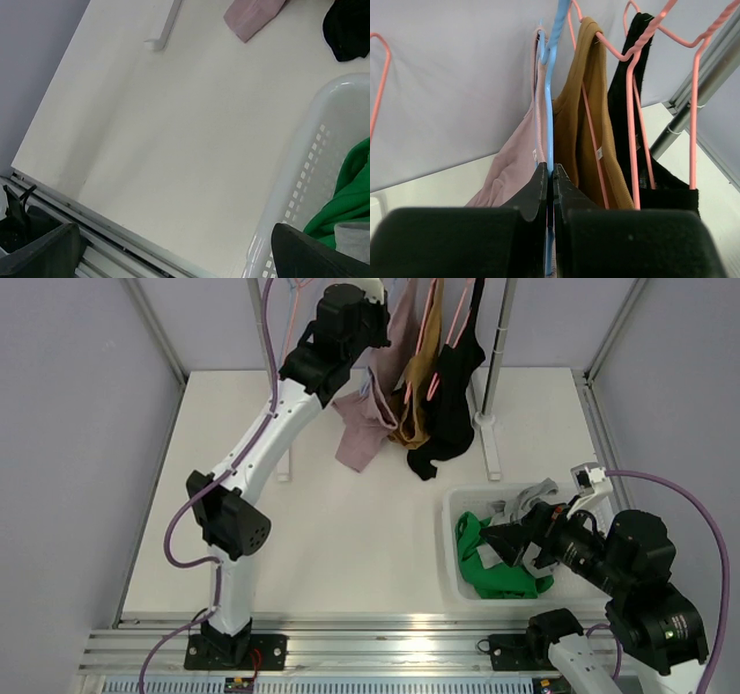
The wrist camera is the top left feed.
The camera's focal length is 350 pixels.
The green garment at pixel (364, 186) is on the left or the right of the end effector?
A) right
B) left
A
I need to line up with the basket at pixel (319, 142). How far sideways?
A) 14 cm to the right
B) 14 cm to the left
A
